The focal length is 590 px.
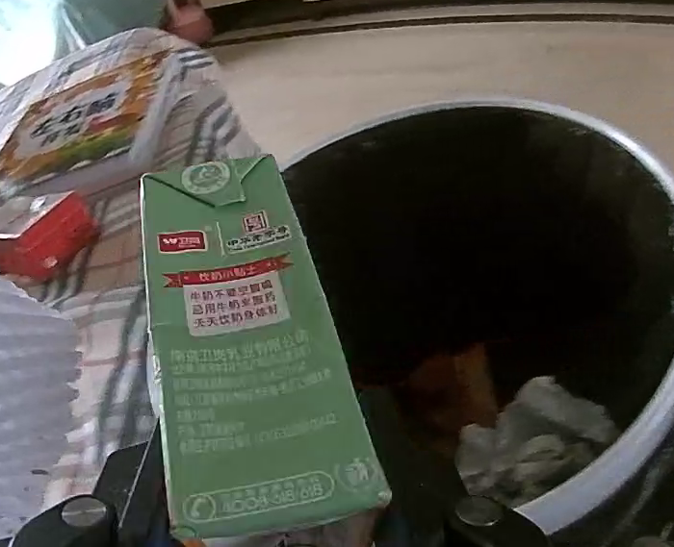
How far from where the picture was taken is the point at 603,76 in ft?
3.834

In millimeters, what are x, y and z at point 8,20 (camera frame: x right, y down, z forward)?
(-1193, -933, 1795)

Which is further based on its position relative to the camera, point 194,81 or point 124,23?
point 124,23

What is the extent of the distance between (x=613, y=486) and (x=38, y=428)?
158 mm

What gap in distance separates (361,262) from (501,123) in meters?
0.095

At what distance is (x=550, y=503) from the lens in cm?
13.0

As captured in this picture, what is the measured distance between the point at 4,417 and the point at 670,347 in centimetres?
20.0

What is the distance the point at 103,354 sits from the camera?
244 mm

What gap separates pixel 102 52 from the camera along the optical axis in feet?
2.074

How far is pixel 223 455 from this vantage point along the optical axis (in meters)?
0.085

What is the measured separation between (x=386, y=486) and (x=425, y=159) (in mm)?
212

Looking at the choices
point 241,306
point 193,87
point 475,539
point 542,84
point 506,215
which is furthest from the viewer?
point 542,84

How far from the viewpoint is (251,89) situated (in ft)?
5.486

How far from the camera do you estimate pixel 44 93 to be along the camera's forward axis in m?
0.611

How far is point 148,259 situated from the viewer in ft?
0.367

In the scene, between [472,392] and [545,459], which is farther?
[472,392]

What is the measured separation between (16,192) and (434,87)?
1159 mm

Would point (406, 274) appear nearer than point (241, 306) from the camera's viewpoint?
No

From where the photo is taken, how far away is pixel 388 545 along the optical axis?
0.083 meters

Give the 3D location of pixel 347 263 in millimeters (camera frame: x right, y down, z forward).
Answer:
(5, -5, 290)

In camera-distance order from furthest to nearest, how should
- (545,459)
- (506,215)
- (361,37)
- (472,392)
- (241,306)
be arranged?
(361,37), (472,392), (506,215), (545,459), (241,306)

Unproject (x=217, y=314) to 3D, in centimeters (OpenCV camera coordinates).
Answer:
(-2.1, 0.7, 10.3)

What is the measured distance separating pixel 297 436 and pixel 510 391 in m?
0.240
